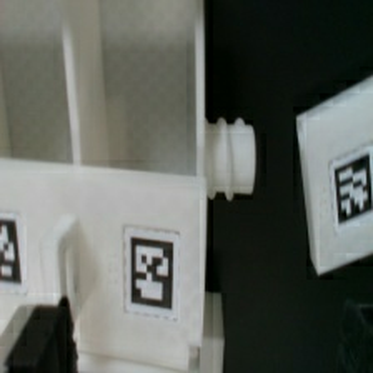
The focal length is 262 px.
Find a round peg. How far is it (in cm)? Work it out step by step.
Location: (233, 155)
Opposite edges: (205, 159), (255, 159)
Apparent size = 255 - 205 = 50 px
Physical size ≈ 2.5 cm
Depth = focal length * physical size / apparent size = 262 * 2.5 / 50 = 13.1 cm
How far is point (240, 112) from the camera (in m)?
0.164
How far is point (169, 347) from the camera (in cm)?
13.0
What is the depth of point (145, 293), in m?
0.126
